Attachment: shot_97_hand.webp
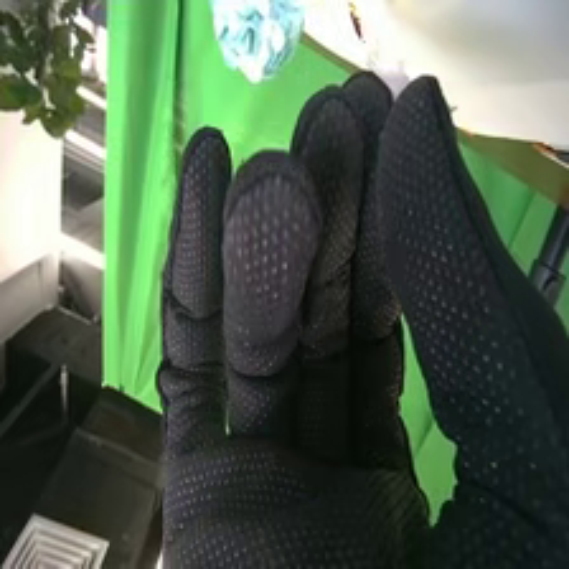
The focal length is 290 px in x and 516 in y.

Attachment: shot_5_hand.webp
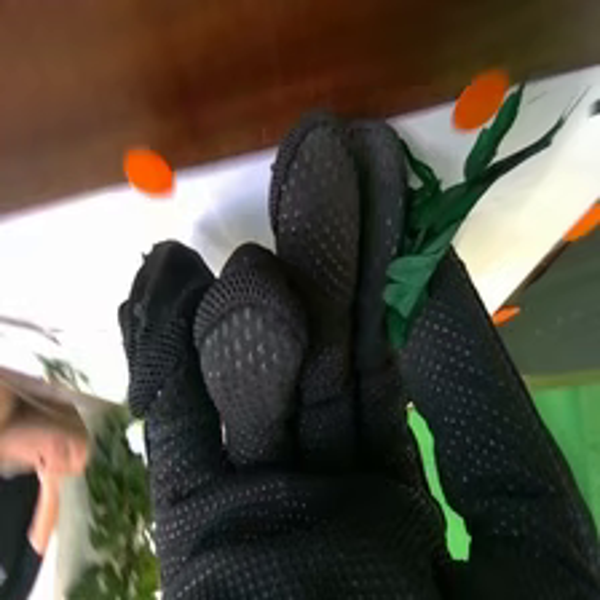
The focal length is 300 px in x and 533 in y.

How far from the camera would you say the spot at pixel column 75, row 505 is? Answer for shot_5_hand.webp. Approximately 2.63 metres.
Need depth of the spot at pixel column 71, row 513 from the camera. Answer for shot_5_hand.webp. Approximately 2.60 metres.
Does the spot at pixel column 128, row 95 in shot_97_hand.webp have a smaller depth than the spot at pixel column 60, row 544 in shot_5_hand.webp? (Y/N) Y.
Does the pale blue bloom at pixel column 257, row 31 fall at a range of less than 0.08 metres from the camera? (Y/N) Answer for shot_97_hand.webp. N.
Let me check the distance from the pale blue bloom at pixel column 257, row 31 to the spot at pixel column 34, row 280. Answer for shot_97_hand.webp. Approximately 3.72 metres.
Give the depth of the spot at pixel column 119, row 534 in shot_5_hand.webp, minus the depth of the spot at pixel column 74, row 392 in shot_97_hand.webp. 0.38 metres.
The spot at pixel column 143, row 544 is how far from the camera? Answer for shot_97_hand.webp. Approximately 1.69 metres.
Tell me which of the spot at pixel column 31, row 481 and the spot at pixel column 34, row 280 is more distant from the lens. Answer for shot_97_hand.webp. The spot at pixel column 34, row 280.
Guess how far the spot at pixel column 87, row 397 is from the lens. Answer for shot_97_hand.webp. Approximately 2.27 metres.
